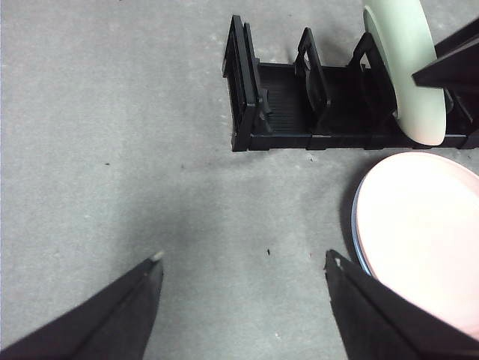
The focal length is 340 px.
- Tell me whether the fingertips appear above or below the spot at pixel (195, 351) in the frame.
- above
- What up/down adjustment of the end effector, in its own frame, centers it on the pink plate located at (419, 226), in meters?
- down: 0.106 m
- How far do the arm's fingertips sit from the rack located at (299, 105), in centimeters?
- 32.3 cm
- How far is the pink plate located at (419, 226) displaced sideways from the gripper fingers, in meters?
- right: 0.189 m
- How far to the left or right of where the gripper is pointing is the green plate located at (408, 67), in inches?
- right: 5.4 in
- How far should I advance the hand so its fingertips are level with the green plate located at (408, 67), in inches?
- 7.9 in
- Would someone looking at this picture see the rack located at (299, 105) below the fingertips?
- no
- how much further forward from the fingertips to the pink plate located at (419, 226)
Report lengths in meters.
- 0.226 m
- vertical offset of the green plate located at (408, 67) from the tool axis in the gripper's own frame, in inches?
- up: 2.3 in
